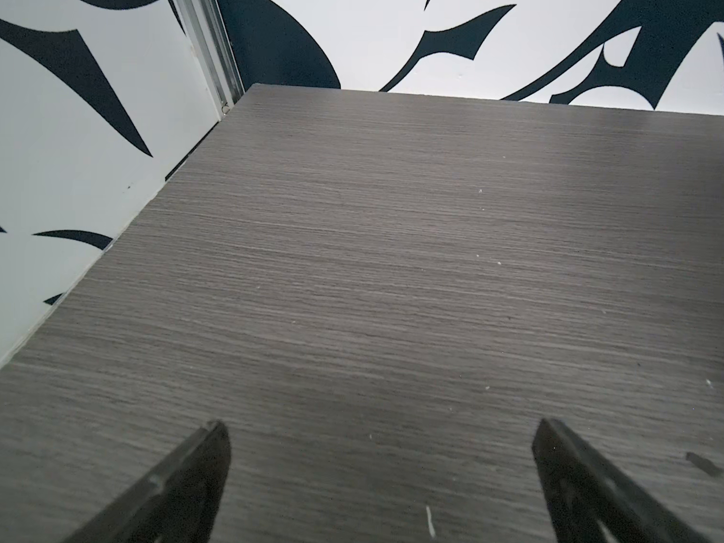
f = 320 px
> If you measured from the camera, would pixel column 101, row 505 or pixel column 153, row 245 be closer?
pixel column 101, row 505
> Pixel column 249, row 527 is how far from the camera? (Unit: m)
approximately 0.14 metres
> Would you say pixel column 19, row 67 sits under 0.6 metres away from the camera?
yes
> Which of pixel column 348, row 107 or pixel column 319, row 462 is the shorter distance from the camera?
pixel column 319, row 462
> Guess how far pixel column 388, row 20 is from the lens. (Unit: m)
approximately 0.35 metres
